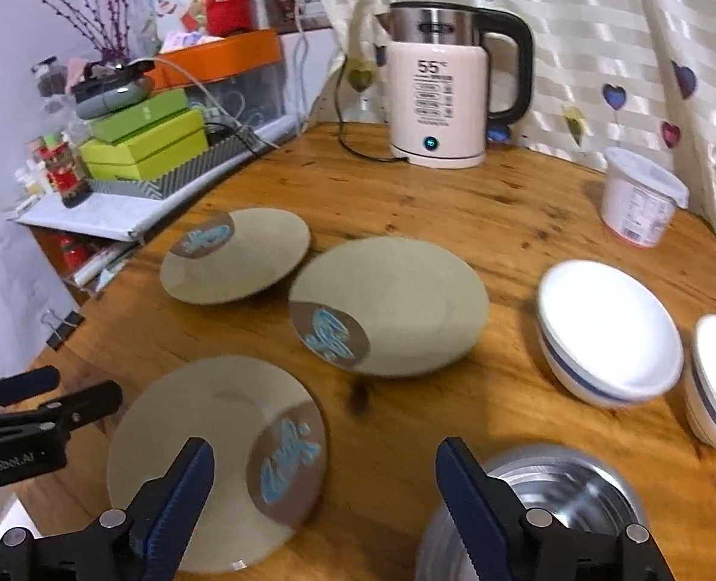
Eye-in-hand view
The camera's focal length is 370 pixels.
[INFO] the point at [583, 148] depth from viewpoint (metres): 0.526
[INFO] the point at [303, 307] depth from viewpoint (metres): 0.275
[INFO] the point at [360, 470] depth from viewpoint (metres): 0.197
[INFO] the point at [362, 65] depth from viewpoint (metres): 0.639
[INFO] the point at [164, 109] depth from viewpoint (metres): 0.499
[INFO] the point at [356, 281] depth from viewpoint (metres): 0.304
